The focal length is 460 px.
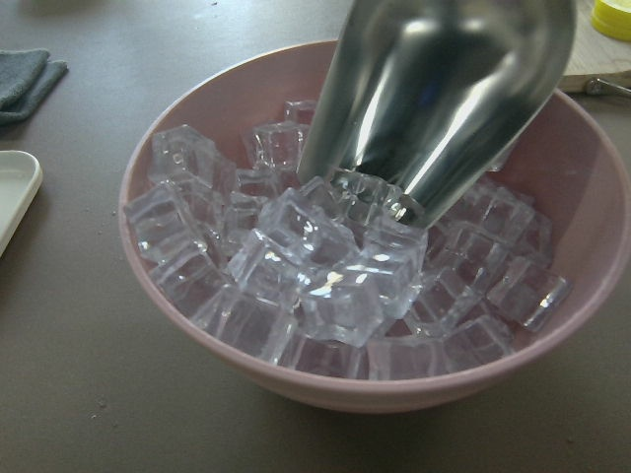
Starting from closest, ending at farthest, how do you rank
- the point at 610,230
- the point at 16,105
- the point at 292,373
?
the point at 292,373 → the point at 610,230 → the point at 16,105

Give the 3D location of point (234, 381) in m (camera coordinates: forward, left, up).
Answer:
(0.232, 0.041, -0.072)

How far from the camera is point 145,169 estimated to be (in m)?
0.202

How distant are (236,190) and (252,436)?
119 mm

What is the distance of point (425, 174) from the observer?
19.3cm

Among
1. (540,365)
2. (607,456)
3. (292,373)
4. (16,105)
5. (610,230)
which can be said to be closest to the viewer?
(292,373)

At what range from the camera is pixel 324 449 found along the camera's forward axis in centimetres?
20.9

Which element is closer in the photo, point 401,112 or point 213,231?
point 401,112

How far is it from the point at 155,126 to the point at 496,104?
0.147m

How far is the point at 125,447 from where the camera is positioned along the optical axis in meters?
0.215

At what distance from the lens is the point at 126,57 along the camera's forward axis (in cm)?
45.1

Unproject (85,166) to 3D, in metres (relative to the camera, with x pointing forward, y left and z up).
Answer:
(0.348, 0.175, 0.056)

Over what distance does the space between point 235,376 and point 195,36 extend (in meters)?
0.375

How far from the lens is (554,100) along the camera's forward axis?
209 millimetres

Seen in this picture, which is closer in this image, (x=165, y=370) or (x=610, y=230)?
(x=610, y=230)

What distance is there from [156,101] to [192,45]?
96mm

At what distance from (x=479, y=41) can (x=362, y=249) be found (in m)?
0.094

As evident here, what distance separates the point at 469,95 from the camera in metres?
0.178

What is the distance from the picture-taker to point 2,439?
0.220 m

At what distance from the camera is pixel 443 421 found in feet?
0.702

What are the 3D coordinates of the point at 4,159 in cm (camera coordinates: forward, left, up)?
(34.5, 23.6, 6.1)

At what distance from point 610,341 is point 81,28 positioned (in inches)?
22.21

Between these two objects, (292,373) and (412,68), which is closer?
(292,373)
